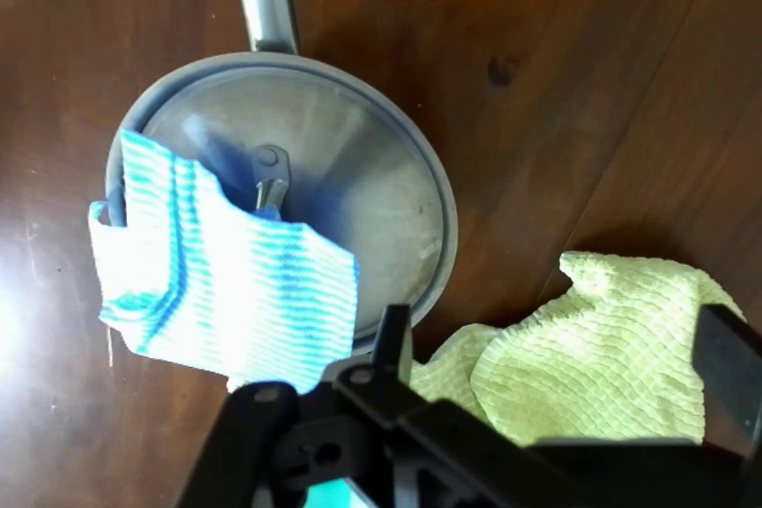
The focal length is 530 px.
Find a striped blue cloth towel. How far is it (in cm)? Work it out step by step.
Location: (230, 284)
Endpoints: (89, 220), (351, 345)
Apparent size = sqrt((351 - 89)^2 + (345 - 220)^2) = 290 px
True size: about 15.6 cm
Distance from the camera = focal length * true size / apparent size = 530 * 15.6 / 290 = 28.5 cm
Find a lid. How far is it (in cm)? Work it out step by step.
Location: (370, 195)
Endpoints: (219, 72), (442, 286)
Apparent size = sqrt((442 - 219)^2 + (286 - 72)^2) = 309 px
True size: about 16.7 cm
Distance from the camera = focal length * true size / apparent size = 530 * 16.7 / 309 = 28.6 cm
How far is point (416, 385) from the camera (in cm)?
41.7
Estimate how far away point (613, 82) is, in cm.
35.7
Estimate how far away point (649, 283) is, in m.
0.371
